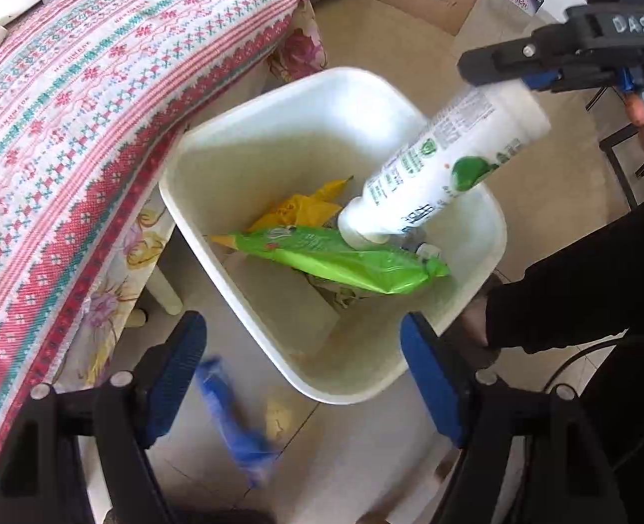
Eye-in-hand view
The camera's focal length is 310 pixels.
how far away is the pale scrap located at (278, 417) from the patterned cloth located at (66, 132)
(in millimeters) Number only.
417
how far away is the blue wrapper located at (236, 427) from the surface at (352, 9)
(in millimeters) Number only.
1041
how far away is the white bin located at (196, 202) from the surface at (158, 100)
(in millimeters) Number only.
96
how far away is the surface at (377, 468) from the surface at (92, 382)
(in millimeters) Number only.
423
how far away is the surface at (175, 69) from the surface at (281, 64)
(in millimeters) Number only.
226
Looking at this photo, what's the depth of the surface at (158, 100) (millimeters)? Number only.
147
